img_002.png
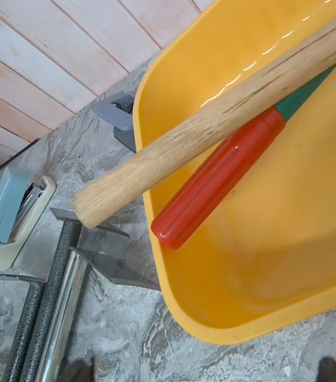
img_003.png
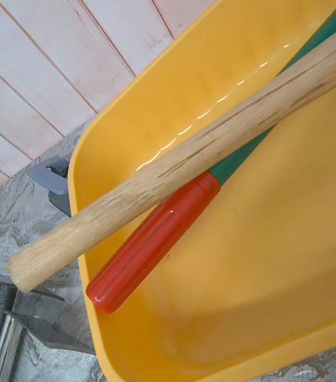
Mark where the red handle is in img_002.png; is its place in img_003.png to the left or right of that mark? Left.
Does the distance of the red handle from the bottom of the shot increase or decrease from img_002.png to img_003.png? Decrease.
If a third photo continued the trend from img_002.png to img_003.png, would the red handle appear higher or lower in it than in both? Lower.
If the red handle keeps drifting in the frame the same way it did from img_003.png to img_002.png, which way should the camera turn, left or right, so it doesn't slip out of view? Right.
